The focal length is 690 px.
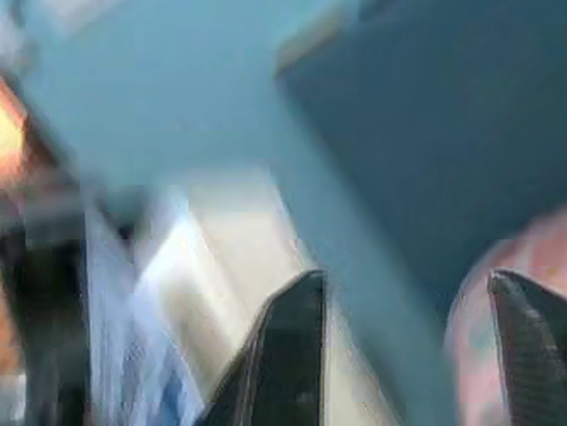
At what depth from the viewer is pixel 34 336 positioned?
11.17 inches

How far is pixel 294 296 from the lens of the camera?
9.8 centimetres

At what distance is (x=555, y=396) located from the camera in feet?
0.26

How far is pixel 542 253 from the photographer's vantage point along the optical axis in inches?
33.56

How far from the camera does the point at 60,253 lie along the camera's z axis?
27.0 centimetres

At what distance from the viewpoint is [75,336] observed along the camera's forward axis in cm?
28.2

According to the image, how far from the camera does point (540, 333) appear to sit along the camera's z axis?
3.48 inches

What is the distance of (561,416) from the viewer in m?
0.08

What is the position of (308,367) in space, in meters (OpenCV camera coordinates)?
(0.003, 0.019, 0.087)

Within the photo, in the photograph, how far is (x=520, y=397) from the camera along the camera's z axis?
93mm
